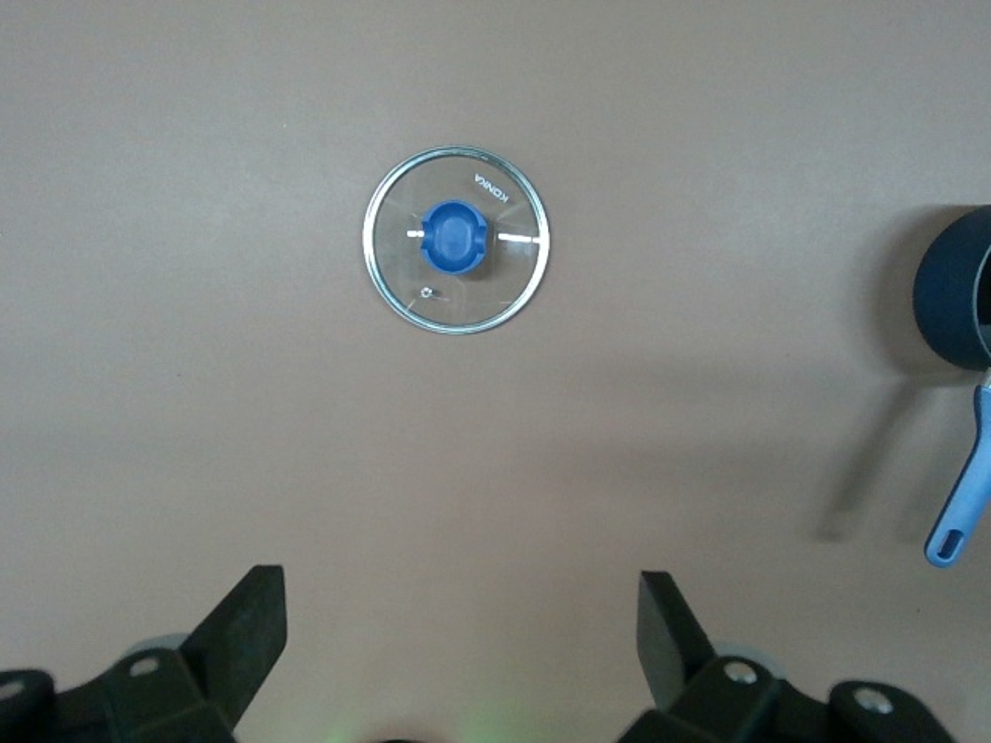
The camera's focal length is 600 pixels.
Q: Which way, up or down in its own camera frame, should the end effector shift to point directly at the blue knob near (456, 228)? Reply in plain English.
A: Go up to aim at the blue knob near (456, 228).
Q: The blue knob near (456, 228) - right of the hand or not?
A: No
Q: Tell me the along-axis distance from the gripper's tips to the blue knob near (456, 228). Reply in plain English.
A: 359 millimeters.
